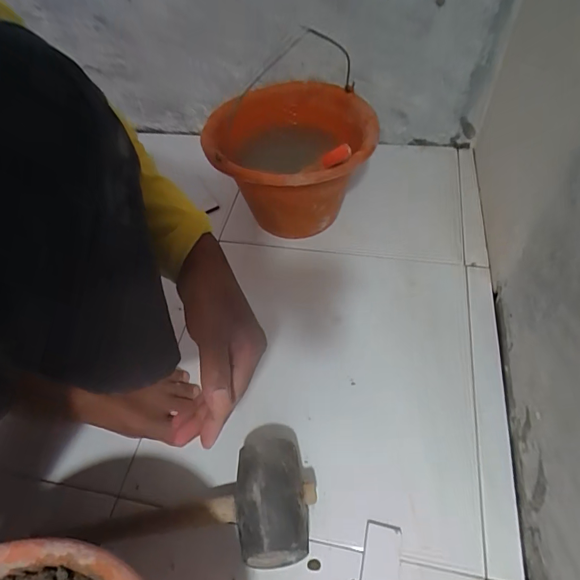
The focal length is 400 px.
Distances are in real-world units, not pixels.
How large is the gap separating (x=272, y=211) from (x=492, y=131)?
44.6 cm

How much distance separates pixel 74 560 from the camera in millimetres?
272

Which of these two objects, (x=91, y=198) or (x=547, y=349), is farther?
(x=547, y=349)

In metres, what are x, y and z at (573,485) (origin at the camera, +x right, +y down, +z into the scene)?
(0.236, 0.162, 0.336)

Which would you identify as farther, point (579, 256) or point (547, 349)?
point (547, 349)

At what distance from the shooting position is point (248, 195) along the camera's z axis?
60.0 cm

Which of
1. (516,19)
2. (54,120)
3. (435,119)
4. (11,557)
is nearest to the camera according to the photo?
(54,120)

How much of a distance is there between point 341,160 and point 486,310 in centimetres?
32.4

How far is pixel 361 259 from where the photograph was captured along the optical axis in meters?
0.656

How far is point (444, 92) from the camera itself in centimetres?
71.6

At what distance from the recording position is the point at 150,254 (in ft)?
1.062

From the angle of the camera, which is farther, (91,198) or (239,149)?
(239,149)

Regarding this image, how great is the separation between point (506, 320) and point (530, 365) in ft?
0.318

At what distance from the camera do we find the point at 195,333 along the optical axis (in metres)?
0.325

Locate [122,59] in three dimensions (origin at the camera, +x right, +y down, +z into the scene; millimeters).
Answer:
(-347, -479, 840)

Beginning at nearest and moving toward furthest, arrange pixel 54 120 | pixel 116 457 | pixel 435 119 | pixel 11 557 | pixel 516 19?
pixel 54 120, pixel 11 557, pixel 116 457, pixel 516 19, pixel 435 119

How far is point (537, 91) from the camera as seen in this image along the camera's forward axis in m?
0.663

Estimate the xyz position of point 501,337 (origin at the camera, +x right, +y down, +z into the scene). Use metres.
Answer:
(0.285, 0.064, 0.547)

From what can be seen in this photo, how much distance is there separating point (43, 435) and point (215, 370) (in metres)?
0.336

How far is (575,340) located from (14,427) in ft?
2.096

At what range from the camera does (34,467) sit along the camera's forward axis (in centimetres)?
49.8

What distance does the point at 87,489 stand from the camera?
0.487 meters

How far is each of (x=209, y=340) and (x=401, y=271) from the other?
0.394 metres
